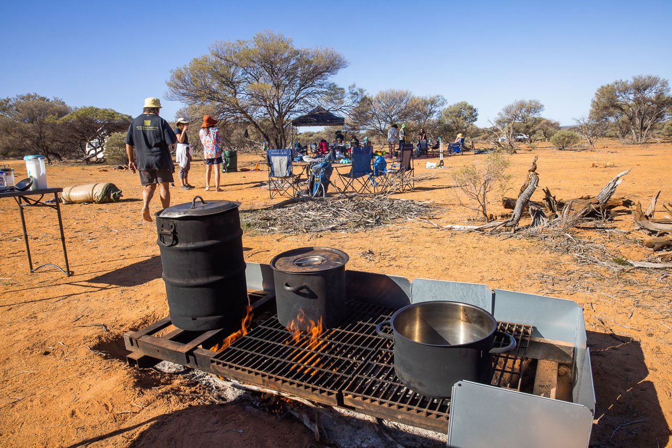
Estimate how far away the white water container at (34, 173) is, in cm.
436.7
